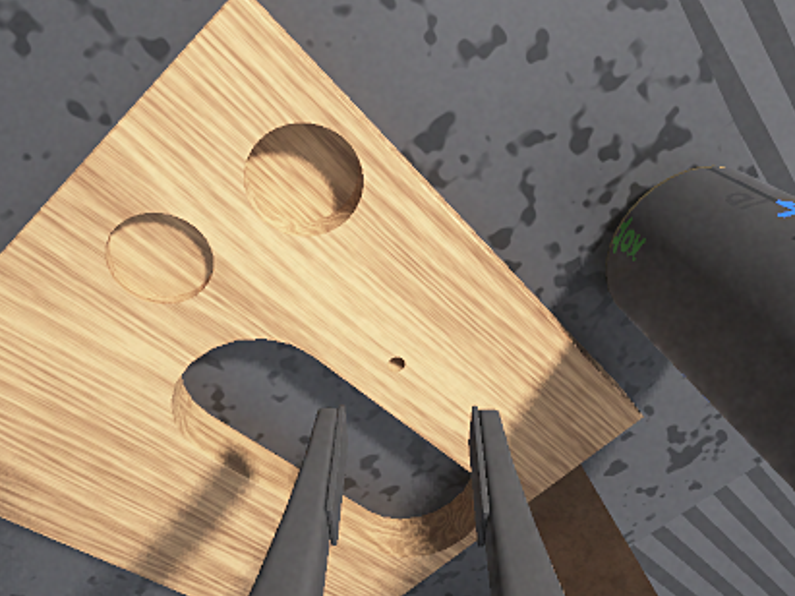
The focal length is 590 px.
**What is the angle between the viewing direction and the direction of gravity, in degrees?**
31°

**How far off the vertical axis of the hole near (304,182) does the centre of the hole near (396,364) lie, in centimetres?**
6cm

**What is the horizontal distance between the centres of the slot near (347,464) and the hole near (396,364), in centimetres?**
4cm

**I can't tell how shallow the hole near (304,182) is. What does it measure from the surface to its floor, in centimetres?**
1cm

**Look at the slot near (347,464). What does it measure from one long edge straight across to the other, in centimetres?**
4cm

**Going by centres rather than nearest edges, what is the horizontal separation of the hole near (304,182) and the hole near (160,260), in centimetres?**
4cm

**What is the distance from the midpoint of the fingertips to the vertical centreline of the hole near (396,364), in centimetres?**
1cm

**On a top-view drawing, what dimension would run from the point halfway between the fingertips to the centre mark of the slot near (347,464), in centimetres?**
5cm

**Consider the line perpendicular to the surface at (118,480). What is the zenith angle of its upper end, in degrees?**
0°

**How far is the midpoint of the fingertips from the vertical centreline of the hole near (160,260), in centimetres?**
6cm

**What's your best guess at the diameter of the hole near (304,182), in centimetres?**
3cm

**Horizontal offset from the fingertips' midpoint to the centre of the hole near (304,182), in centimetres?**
5cm

